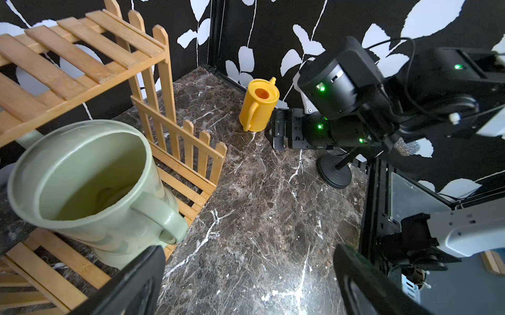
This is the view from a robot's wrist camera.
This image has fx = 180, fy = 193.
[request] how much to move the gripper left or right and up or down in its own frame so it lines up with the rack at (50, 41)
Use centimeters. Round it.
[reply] left by 20 centimeters / up by 10 centimeters
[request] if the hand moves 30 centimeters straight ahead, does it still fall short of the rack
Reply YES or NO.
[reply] NO
